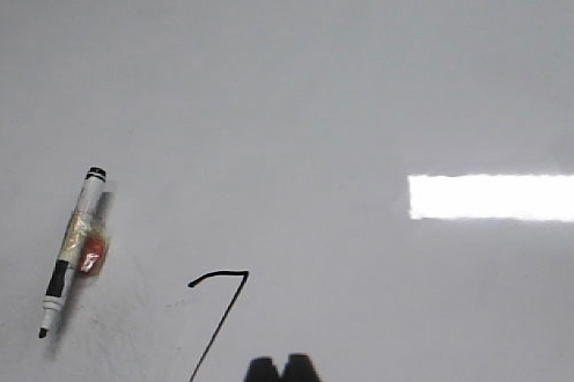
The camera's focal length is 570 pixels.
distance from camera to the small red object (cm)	44.0
